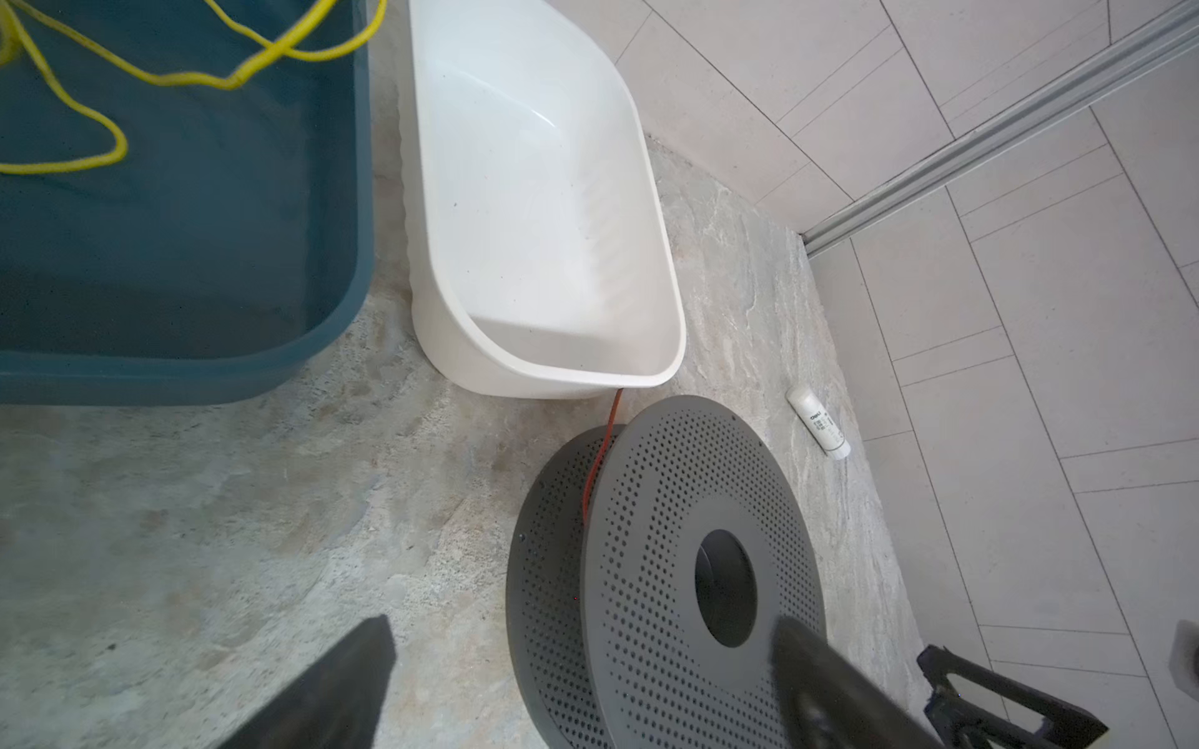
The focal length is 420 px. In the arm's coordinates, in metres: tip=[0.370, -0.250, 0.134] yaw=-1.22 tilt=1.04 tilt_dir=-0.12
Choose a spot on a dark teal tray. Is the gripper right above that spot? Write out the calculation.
Dark teal tray: pixel (185, 263)
Going straight down, the gripper lands at: (401, 622)
Error right in the image ≈ -0.107 m
Error up in the image ≈ 0.126 m
Image right, in the arm's axes = (cos(yaw), sin(yaw)) = (cos(-1.22), sin(-1.22)) = (0.344, -0.939)
Image up, in the arm's axes = (-sin(yaw), cos(yaw)) = (0.939, 0.344)
Move = error right * image right + error up * image up = -0.107 * (0.344, -0.939) + 0.126 * (0.939, 0.344) = (0.082, 0.144) m
Target = tip + move = (0.370, -0.250) + (0.082, 0.144) = (0.452, -0.106) m
Distance to move = sqrt(0.082^2 + 0.144^2) = 0.166 m
Lined up (within 0.02 m)? 0.166 >= 0.02, so no
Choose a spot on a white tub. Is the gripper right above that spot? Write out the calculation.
White tub: pixel (547, 308)
Going straight down, the gripper lands at: (401, 622)
Error right in the image ≈ 0.066 m
Error up in the image ≈ 0.177 m
Image right, in the arm's axes = (cos(yaw), sin(yaw)) = (cos(-1.22), sin(-1.22)) = (0.344, -0.939)
Image up, in the arm's axes = (-sin(yaw), cos(yaw)) = (0.939, 0.344)
Move = error right * image right + error up * image up = 0.066 * (0.344, -0.939) + 0.177 * (0.939, 0.344) = (0.189, -0.001) m
Target = tip + move = (0.370, -0.250) + (0.189, -0.001) = (0.559, -0.251) m
Distance to move = sqrt(0.189^2 + (-0.001)^2) = 0.189 m
Lined up (within 0.02 m)? 0.189 >= 0.02, so no
